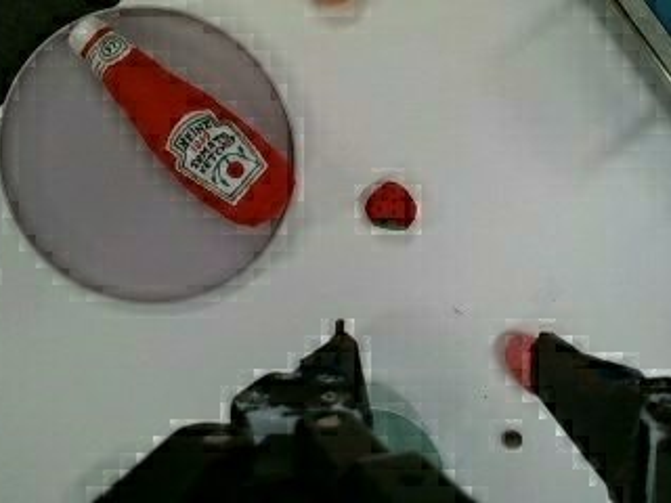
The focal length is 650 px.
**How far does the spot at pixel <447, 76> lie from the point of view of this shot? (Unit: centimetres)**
Around 49.0 centimetres.

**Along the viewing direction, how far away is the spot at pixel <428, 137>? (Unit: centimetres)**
The depth is 48.8 centimetres.

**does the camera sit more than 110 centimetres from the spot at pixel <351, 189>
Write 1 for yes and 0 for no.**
0

